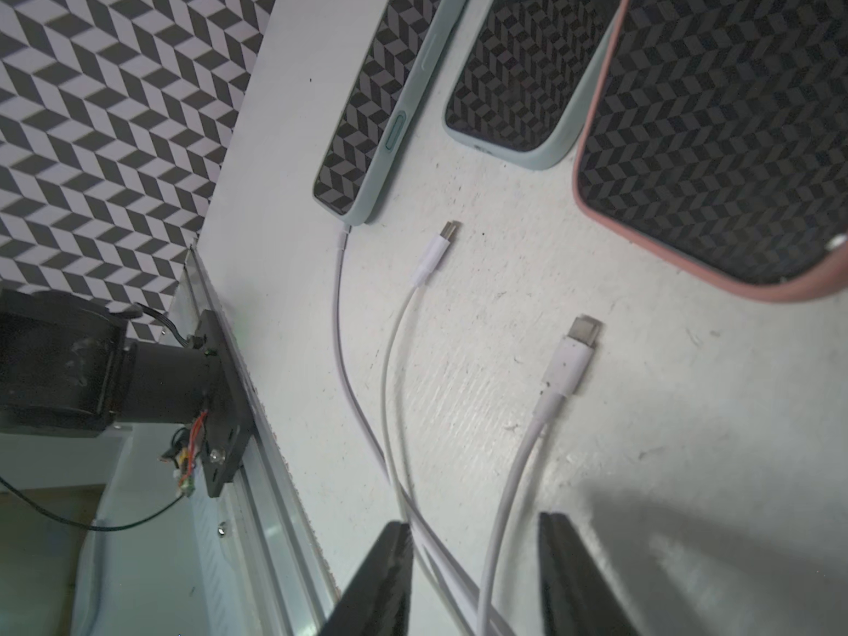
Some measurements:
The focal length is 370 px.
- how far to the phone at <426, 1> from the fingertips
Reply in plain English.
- The phone at <426, 1> is located 22.5 cm from the end effector's fingertips.
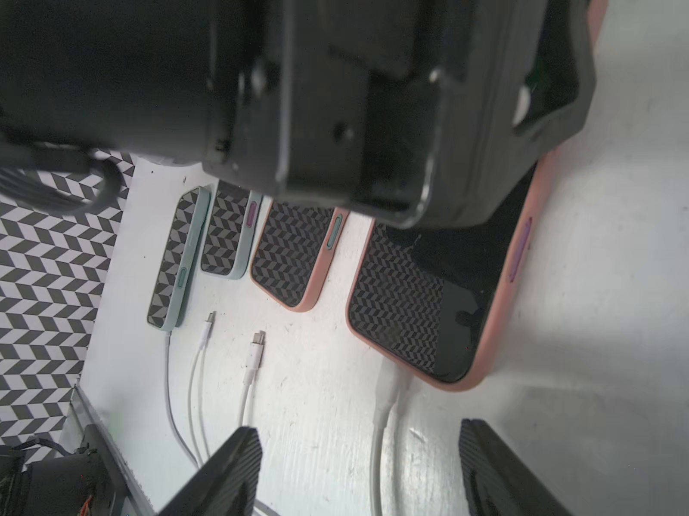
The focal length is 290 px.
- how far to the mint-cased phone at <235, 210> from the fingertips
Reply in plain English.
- The mint-cased phone at <235, 210> is located 19.4 cm from the end effector's fingertips.
